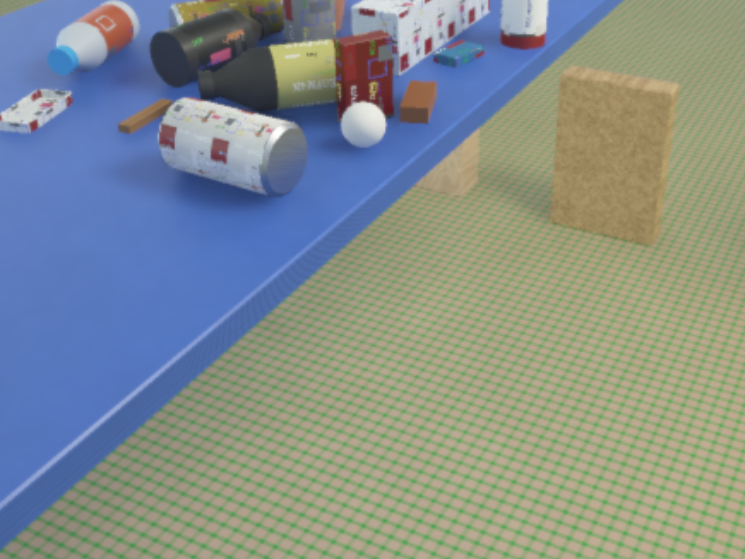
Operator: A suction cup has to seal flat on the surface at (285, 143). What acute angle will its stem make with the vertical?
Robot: 88 degrees.
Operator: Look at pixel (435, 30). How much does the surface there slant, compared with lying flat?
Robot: 90 degrees.
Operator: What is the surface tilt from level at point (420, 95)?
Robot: 1 degree.
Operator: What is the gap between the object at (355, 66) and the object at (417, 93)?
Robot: 0.8 cm.
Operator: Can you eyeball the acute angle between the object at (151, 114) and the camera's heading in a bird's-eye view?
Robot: 28 degrees.
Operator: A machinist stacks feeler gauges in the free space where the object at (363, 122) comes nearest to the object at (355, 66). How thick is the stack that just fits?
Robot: 2.2 cm.
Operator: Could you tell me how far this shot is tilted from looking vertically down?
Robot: 57 degrees.
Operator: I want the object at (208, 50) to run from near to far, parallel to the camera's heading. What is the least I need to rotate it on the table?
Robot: 40 degrees.
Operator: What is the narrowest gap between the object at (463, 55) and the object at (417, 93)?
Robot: 8.7 cm.
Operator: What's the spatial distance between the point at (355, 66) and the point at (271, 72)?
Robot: 8.9 cm.
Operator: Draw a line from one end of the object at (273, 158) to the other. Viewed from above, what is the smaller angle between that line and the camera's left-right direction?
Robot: 32 degrees.
